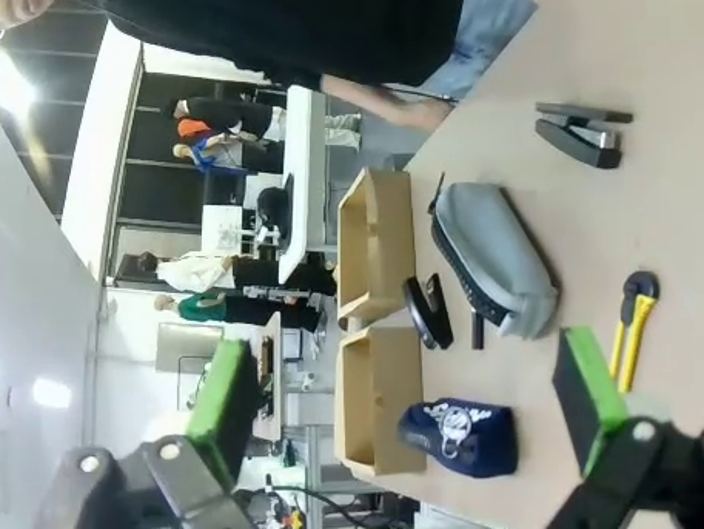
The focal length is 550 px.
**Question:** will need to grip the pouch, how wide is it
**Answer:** 9.6 cm

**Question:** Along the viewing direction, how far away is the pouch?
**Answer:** 56.9 cm

